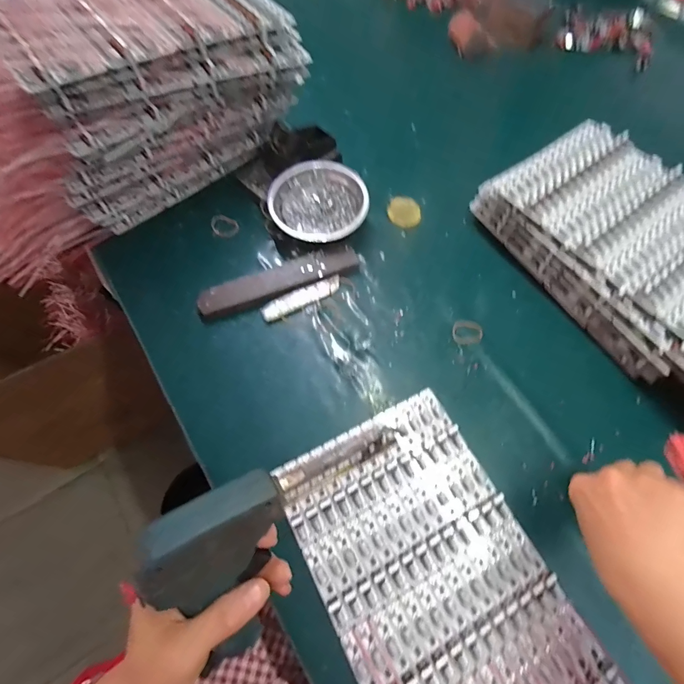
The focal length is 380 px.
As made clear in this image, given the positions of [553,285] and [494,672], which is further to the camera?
[553,285]

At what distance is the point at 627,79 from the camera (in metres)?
0.729

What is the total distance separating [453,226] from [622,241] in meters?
0.193

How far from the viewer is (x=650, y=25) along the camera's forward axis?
28.23 inches

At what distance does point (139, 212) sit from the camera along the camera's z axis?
0.501 metres

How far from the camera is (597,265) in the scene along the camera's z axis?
41.7 centimetres

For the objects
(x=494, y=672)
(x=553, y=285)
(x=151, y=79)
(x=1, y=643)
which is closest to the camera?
(x=494, y=672)

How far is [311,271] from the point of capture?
0.470 meters

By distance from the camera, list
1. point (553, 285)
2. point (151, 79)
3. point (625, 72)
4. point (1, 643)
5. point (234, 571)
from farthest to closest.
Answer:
point (1, 643) → point (625, 72) → point (553, 285) → point (151, 79) → point (234, 571)

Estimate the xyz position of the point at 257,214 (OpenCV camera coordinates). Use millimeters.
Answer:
(-115, -174, 518)

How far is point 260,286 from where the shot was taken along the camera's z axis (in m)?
0.462

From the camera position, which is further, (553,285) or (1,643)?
(1,643)

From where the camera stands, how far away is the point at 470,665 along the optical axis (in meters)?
0.323

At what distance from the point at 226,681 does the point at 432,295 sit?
0.483m

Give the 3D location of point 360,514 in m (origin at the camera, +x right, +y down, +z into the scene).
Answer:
(0.017, 0.168, 0.369)

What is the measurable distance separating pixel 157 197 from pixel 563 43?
2.604ft

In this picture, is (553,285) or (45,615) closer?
(553,285)

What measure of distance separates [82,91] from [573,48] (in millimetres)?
843

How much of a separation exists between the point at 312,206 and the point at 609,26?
704 mm

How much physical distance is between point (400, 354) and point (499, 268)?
7.27 inches

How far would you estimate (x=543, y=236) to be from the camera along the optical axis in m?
0.450

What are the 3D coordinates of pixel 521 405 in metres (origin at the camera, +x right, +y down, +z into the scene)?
(0.199, 0.070, 0.422)

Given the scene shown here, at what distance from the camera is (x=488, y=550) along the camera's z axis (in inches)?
14.14
